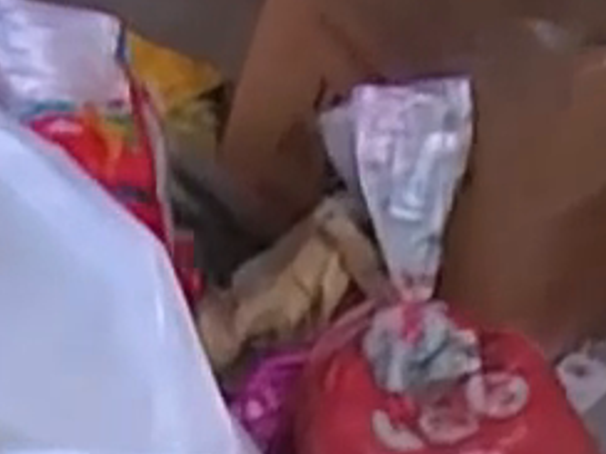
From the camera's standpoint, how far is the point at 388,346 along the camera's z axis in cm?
133.5

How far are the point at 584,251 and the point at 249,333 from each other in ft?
1.071

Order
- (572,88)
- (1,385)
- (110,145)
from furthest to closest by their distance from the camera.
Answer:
1. (572,88)
2. (110,145)
3. (1,385)

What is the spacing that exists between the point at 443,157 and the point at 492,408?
0.213 m

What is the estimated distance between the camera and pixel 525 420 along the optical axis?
1297 millimetres

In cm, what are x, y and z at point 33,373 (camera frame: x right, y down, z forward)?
(-15.6, 8.5, 94.1)

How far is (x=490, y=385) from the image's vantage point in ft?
4.350

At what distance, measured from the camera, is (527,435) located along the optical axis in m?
1.286

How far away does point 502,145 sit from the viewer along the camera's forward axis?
1.429 meters

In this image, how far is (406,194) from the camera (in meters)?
1.330

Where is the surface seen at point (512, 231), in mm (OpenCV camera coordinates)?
(188, 4, 1426)

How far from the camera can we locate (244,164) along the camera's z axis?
154.5cm

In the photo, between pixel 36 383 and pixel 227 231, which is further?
pixel 227 231

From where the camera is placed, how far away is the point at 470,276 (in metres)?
1.470

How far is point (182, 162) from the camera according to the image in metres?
1.527

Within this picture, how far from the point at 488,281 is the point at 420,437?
0.236 meters

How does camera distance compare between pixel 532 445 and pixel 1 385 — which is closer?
pixel 1 385

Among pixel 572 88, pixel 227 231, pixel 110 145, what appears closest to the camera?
pixel 110 145

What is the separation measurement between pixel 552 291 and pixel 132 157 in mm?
436

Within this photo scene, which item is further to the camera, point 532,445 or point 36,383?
point 532,445

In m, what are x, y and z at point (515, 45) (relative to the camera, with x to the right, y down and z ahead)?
(0.192, -0.164, 1.441)

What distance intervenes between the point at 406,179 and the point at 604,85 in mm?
232

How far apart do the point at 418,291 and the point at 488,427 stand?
0.140 metres
